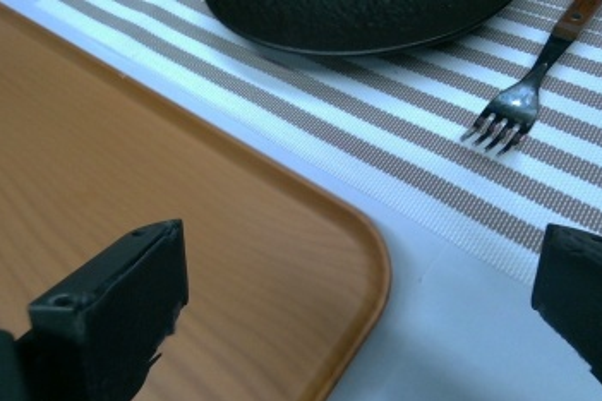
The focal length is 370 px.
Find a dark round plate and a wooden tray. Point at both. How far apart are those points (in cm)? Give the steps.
Dark round plate: pixel (338, 28), depth ≈ 21.6 cm
Wooden tray: pixel (91, 161), depth ≈ 19.7 cm
Offset across the image ≈ 15.5 cm
Depth offset = 21.6 − 19.7 = 1.9 cm
Straight-line distance = √(offset across the image² + depth offset²) = √(15.5² + 1.9²) = 15.6 cm
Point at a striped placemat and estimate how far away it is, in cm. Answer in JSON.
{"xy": [371, 115], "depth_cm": 19.7}
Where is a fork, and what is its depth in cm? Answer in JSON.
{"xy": [505, 120], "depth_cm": 18.4}
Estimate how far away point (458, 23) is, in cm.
19.7
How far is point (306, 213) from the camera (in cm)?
16.6
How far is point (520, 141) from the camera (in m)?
0.178
